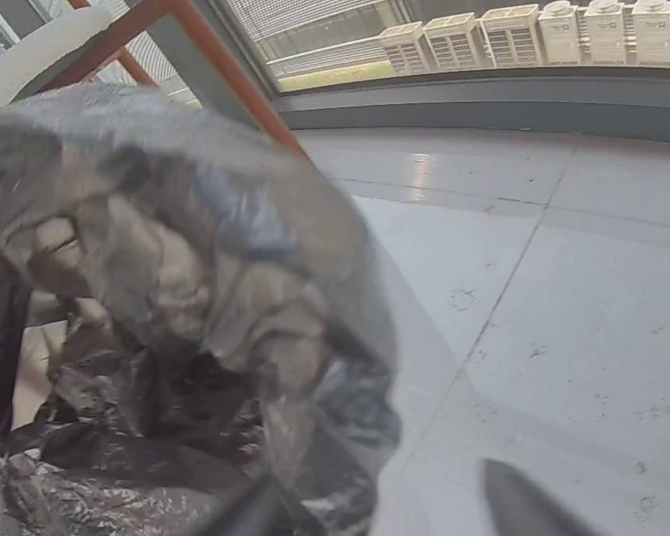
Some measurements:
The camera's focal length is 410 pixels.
Q: distance from camera to the surface at (634, 223) in centimetres?
A: Approximately 36.4 cm.
Q: From the viewpoint of this shot, is the surface at (448, 4) under 100 cm away? (Y/N)
A: Y.
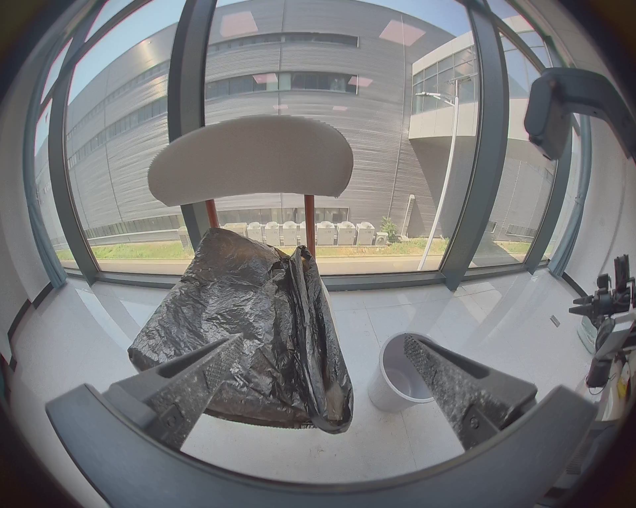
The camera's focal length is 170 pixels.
Q: distance from camera to the surface at (356, 190) in centimetres?
A: Approximately 79.2 cm.
Q: From the viewpoint of this shot, is the surface at (462, 284) under 200 cm away? (Y/N)
A: Y.
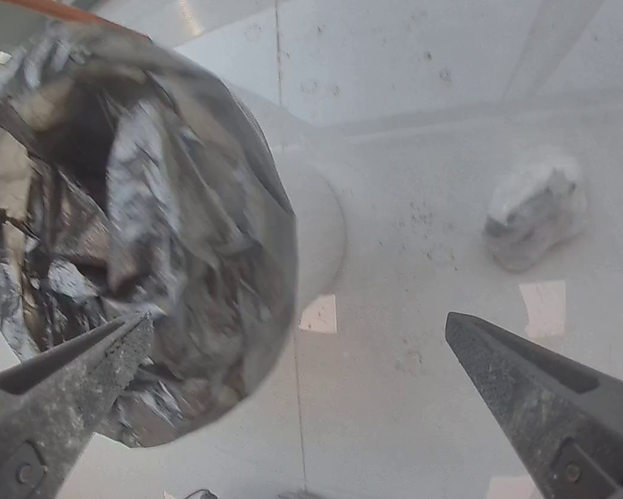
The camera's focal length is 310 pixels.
Q: distance from camera to the surface at (572, 286) in centimetres?
A: Approximately 25.8 cm.
Q: From the viewpoint of this shot, is the surface at (540, 120) under 46 cm away? (Y/N)
A: Y.
